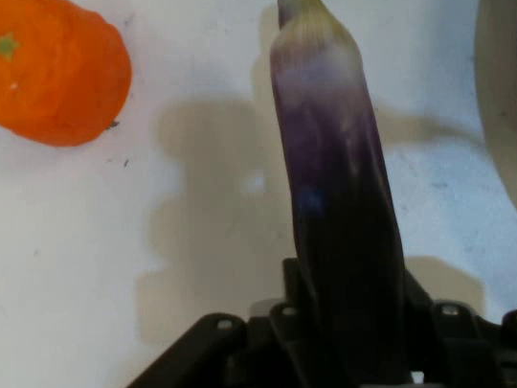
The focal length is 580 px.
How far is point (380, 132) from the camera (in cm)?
23.7
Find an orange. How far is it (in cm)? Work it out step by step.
Pixel: (40, 63)
Edges: (7, 128), (70, 2)
Apparent size = √((70 − 7)² + (128 − 2)²) = 141 px
Real size ≈ 5.2 cm
Depth = focal length × real size ÷ apparent size = 580 × 5.2 ÷ 141 = 21.4 cm
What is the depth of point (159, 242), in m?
0.25
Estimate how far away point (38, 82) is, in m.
0.20
